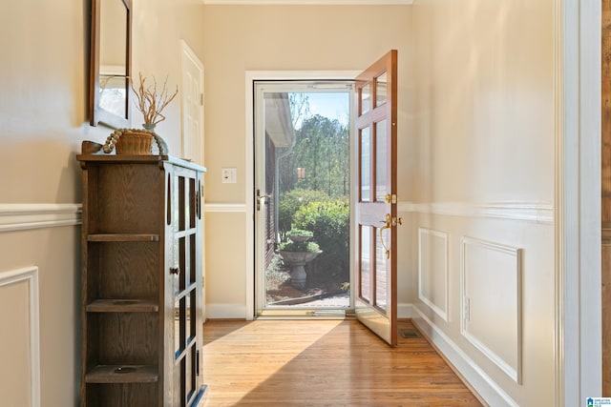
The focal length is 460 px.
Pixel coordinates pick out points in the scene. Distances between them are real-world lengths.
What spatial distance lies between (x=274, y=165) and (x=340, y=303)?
1314 millimetres

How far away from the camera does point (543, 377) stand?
1.76 m

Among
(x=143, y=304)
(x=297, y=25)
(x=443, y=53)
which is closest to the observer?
(x=143, y=304)

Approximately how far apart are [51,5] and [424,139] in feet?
8.63

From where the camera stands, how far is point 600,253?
5.26 feet

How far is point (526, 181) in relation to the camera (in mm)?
1865

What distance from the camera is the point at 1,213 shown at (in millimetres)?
1230

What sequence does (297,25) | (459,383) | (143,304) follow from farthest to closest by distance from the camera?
1. (297,25)
2. (459,383)
3. (143,304)

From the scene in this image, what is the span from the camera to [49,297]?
1483mm

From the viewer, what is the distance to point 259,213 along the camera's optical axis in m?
3.86

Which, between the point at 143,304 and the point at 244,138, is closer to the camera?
the point at 143,304

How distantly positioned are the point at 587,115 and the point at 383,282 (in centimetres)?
199

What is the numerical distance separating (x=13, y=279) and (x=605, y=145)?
202 cm

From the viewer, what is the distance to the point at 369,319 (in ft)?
11.4

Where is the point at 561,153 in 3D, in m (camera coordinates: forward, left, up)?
(1.61, -0.90, 0.17)

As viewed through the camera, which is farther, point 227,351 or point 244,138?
point 244,138

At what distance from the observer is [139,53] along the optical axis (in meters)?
2.35

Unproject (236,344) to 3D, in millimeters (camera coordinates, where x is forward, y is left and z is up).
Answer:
(3170, 478, -976)

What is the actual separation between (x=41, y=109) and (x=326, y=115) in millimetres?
2712

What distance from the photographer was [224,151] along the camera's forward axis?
12.4ft

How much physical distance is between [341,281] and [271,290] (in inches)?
23.7

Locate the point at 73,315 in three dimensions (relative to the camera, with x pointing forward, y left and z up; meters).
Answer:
(1.63, 0.83, -0.40)

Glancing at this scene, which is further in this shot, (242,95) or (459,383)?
(242,95)
